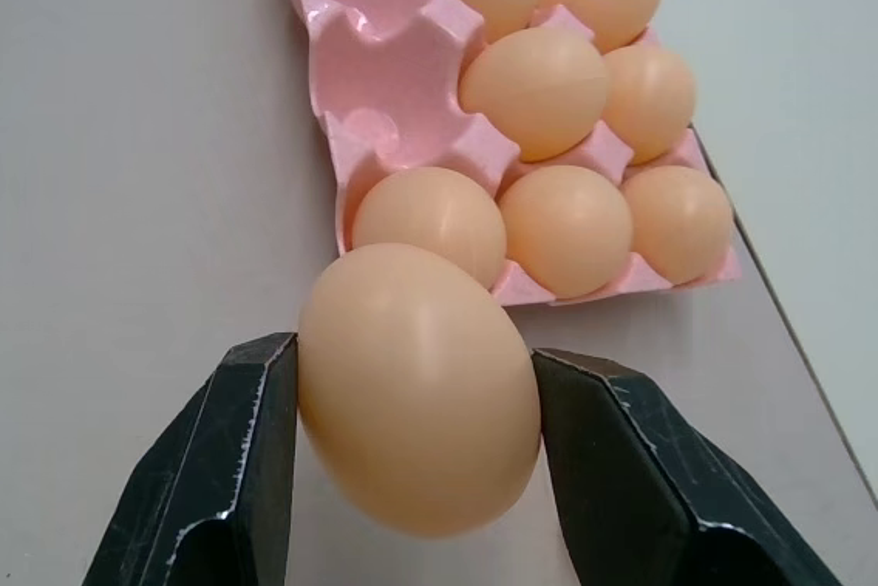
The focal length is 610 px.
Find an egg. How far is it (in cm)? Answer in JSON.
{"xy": [419, 388], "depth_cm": 8.9}
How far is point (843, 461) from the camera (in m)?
0.215
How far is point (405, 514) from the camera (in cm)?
9.4
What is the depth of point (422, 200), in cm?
15.6
